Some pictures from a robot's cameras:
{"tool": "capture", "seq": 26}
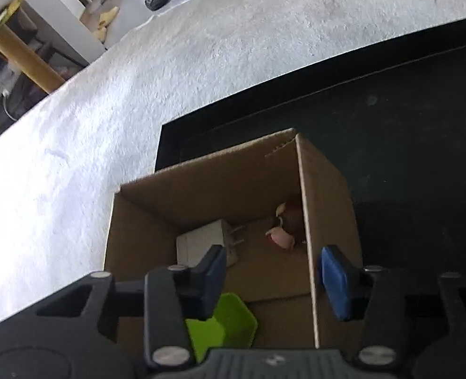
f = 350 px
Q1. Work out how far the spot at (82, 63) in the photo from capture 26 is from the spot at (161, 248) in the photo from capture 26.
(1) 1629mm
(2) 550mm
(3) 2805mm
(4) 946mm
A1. (1)

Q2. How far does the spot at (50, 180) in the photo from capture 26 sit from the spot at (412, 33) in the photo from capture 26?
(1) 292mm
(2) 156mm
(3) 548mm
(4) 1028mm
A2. (3)

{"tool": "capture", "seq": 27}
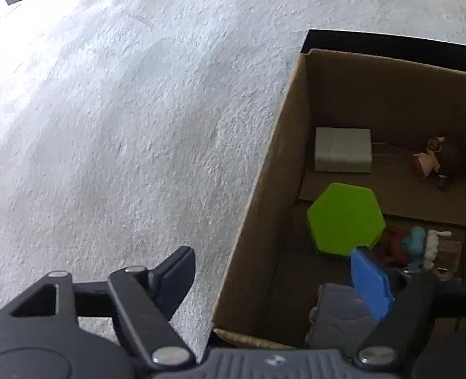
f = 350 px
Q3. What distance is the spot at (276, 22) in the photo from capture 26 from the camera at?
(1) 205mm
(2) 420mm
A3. (2)

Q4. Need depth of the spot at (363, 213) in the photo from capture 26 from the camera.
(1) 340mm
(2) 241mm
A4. (2)

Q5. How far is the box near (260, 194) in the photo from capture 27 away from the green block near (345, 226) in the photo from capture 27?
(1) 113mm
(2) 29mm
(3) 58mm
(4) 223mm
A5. (3)

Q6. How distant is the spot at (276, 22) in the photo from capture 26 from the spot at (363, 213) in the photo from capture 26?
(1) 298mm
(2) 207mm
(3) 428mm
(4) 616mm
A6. (1)

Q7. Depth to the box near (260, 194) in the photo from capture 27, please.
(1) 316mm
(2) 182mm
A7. (2)

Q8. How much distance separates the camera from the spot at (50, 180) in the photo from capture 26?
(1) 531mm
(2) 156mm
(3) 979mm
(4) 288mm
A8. (1)

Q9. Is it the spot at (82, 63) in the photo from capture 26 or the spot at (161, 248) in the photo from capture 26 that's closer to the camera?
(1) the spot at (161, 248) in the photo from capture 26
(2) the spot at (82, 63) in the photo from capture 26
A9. (1)

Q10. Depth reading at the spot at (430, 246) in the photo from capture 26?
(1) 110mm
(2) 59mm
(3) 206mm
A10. (3)

